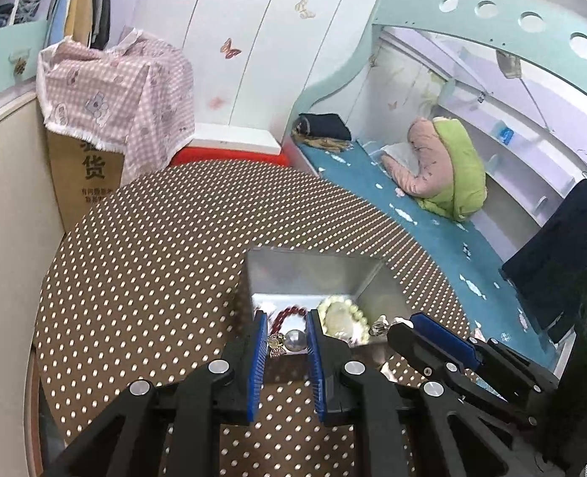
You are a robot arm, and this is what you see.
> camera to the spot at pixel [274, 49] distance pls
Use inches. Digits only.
50
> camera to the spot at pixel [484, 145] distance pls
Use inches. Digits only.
55
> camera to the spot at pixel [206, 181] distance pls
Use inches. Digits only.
16
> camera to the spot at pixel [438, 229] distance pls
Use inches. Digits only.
50
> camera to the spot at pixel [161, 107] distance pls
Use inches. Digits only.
32
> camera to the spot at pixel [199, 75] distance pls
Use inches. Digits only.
49
